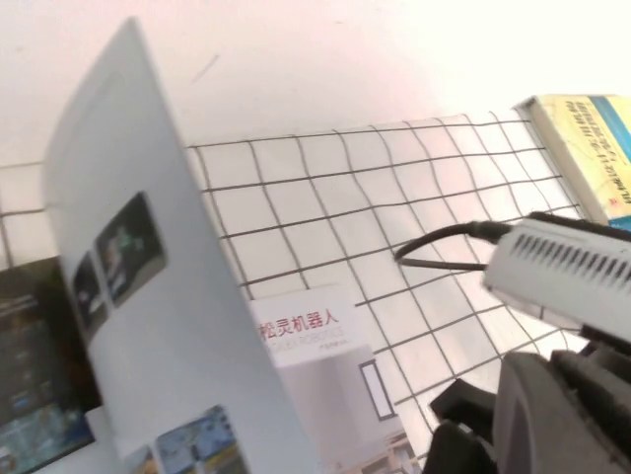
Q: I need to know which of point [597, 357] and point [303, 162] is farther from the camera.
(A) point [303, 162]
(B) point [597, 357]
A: A
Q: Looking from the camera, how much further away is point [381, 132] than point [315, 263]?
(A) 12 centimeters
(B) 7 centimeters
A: A
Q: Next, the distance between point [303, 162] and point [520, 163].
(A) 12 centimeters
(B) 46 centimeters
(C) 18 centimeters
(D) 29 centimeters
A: D
